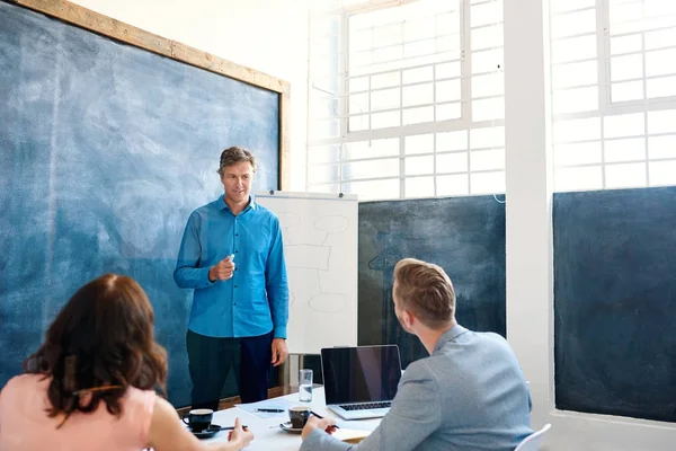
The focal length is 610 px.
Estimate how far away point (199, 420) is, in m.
1.941
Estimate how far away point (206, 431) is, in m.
1.917
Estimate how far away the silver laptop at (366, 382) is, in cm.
238.3
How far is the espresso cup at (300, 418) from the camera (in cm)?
200.8
